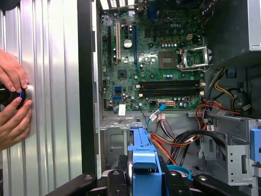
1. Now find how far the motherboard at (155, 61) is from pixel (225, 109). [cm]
About 18.7 centimetres.
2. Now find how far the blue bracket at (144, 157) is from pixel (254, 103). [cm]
About 36.9 centimetres.
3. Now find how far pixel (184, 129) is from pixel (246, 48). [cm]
About 21.6 centimetres.
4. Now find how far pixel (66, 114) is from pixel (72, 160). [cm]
About 11.9 centimetres.
